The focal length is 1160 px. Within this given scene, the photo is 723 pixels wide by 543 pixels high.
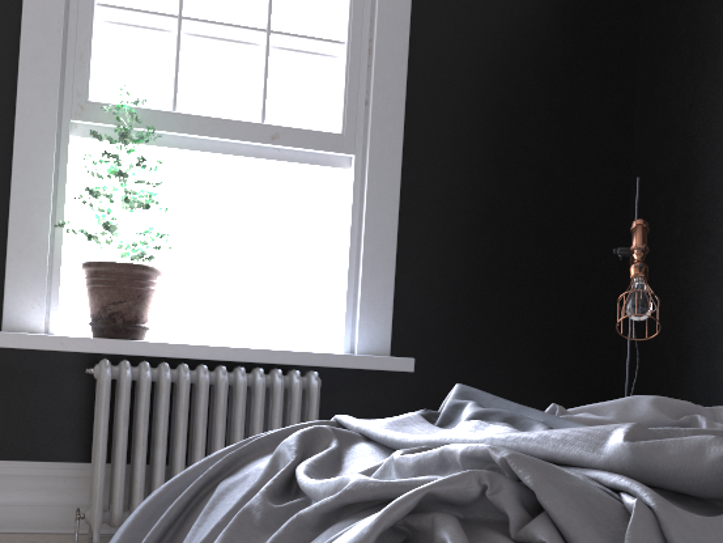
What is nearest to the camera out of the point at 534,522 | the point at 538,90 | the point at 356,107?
the point at 534,522

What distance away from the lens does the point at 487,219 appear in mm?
6134

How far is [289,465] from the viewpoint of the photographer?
2420 millimetres

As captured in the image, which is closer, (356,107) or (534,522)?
(534,522)

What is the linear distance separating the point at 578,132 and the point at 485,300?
1.07 meters

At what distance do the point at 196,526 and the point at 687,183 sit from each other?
392 cm

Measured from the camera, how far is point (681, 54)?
19.8 ft

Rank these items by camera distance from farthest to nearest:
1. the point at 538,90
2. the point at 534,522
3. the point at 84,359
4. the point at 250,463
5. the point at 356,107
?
the point at 538,90 → the point at 356,107 → the point at 84,359 → the point at 250,463 → the point at 534,522

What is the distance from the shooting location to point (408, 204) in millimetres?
6005

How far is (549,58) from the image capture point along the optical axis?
20.7 feet

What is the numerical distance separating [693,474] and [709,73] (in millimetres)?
4397

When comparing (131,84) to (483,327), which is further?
(483,327)

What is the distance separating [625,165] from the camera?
641 cm

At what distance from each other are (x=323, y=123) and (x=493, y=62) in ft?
3.41

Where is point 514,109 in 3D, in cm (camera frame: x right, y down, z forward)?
(82, -86, 622)

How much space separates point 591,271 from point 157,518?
3846 millimetres

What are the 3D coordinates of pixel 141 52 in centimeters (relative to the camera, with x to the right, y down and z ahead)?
(-103, -102, 556)

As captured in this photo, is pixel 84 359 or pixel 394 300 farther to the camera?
pixel 394 300

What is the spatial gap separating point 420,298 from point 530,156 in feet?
3.26

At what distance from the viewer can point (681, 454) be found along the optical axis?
177 cm

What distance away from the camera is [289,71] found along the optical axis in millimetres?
5767

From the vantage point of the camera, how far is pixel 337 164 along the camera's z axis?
5.84 m

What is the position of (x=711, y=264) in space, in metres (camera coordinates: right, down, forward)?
(1.70, -0.03, 5.60)
